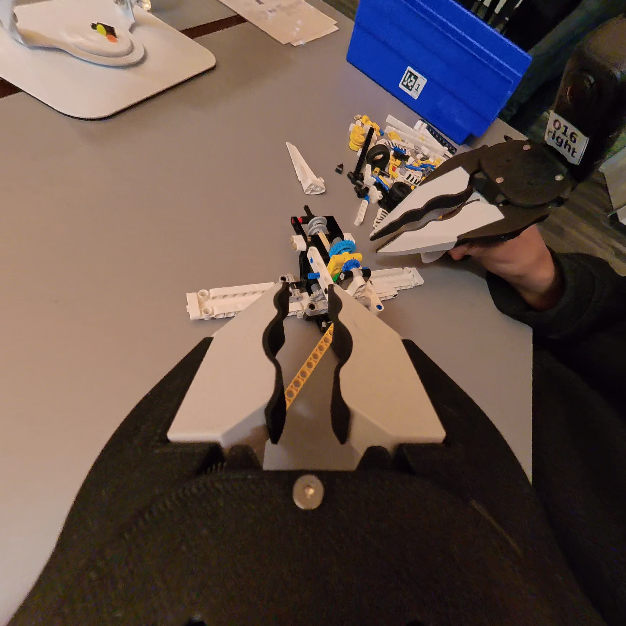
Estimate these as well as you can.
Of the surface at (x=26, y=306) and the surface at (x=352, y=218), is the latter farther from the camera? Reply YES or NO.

YES.

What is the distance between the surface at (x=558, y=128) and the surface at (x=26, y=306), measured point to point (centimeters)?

40.2cm.

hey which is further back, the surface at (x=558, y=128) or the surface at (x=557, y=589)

The surface at (x=558, y=128).

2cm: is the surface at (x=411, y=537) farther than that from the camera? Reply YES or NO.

YES.

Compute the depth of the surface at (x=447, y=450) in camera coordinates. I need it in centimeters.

6.2cm.

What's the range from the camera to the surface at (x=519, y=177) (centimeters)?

21.9cm.

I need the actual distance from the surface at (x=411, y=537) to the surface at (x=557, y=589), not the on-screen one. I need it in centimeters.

2.3cm.

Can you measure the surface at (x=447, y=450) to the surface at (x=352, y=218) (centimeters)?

28.6cm.

